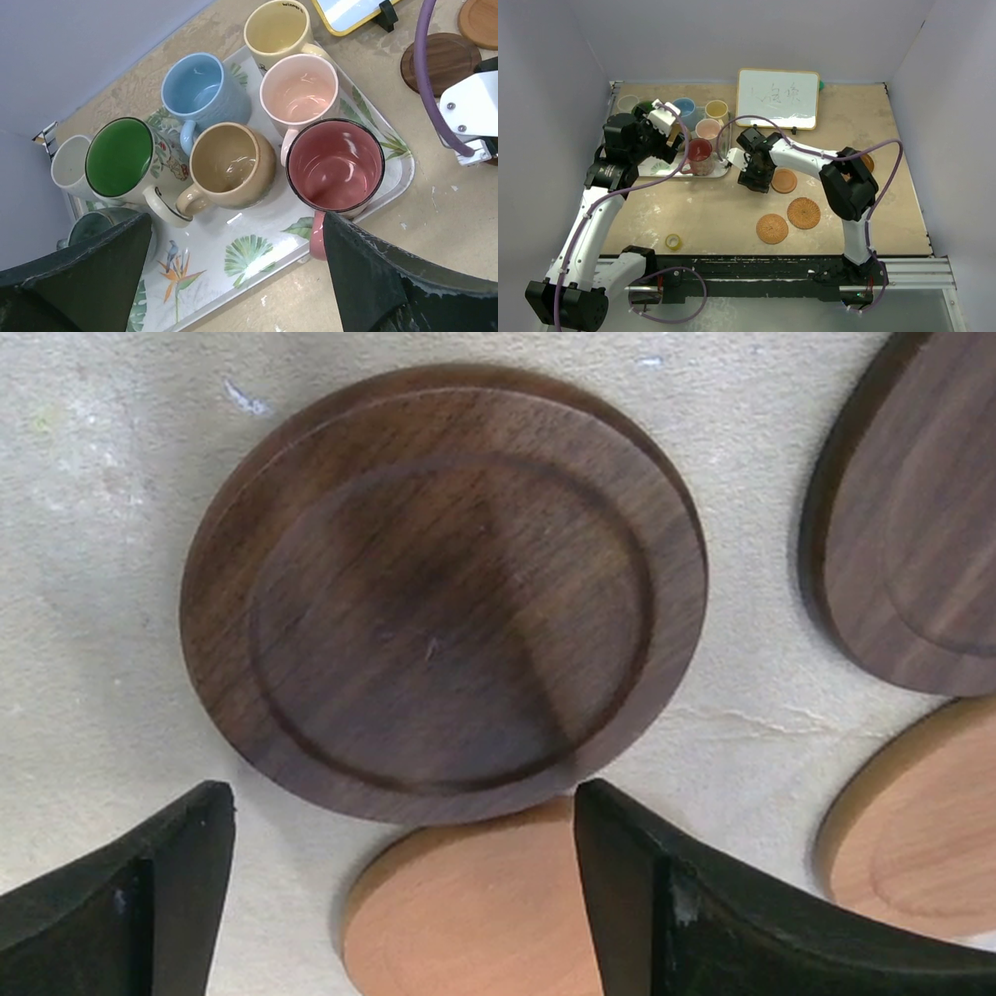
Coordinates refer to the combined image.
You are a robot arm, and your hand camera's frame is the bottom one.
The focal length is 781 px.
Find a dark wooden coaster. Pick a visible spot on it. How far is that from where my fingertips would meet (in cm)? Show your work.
Where the fingertips would meet: pixel (403, 793), depth ~ 15.0 cm
Dark wooden coaster: pixel (444, 592), depth ~ 12.8 cm
Forward = object depth - fingertip depth = 12.8 - 15.0 = -2.2 cm
Right of the fingertips ~ 0.7 cm
Down from the fingertips ~ -3.5 cm
Total distance = sqrt(forward**2 + right**2 + down**2) = sqrt((-2.2)**2 + 0.7**2 + (-3.5)**2) = 4.2 cm
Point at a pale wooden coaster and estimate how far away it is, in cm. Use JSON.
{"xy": [486, 927], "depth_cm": 18.8}
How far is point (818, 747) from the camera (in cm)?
16.7
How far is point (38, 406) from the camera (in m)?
0.109
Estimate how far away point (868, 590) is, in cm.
13.4
